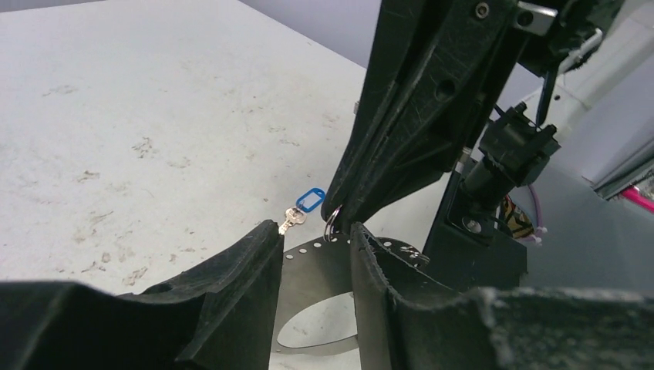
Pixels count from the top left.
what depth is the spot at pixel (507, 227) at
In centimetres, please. 49.6 centimetres
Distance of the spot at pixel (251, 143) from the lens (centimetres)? 46.1 centimetres
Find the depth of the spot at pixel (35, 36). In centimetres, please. 47.3 centimetres
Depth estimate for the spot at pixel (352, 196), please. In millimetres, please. 161 millimetres
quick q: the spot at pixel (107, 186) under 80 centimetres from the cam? yes
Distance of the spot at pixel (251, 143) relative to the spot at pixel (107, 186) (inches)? 7.1 inches
